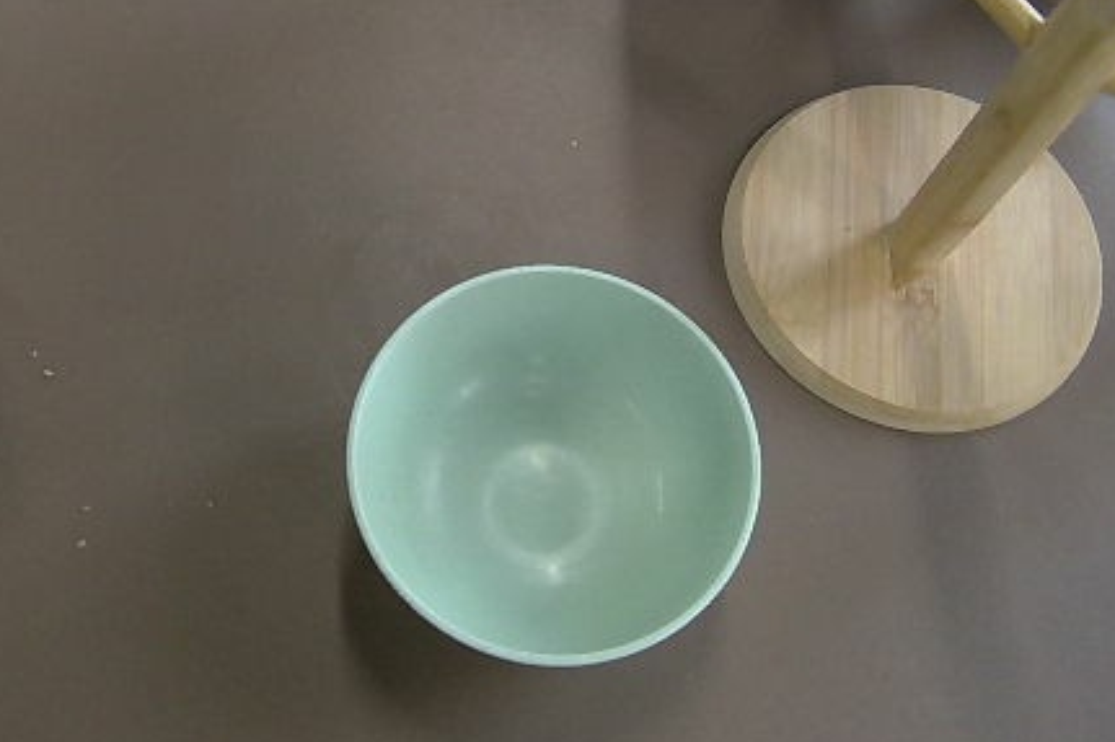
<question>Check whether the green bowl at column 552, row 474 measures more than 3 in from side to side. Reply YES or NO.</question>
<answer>YES</answer>
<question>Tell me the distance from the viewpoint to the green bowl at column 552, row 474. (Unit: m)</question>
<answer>approximately 0.430 m</answer>
